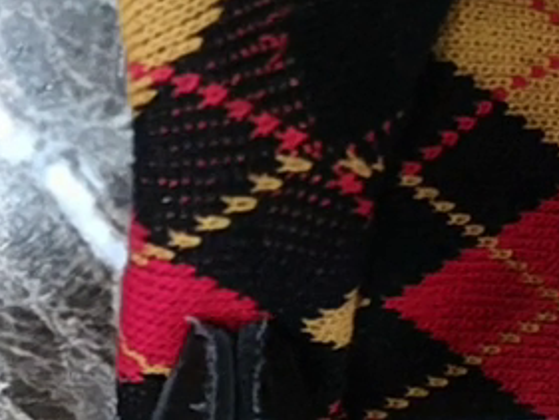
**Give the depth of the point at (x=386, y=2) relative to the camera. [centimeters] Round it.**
8 centimeters.

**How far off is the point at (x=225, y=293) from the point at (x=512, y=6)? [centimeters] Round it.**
5 centimeters.

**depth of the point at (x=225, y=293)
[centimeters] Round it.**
8 centimeters.

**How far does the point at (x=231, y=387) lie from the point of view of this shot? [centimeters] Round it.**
7 centimeters.

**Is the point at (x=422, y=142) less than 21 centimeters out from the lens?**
Yes.

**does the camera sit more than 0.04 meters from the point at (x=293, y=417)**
Yes.

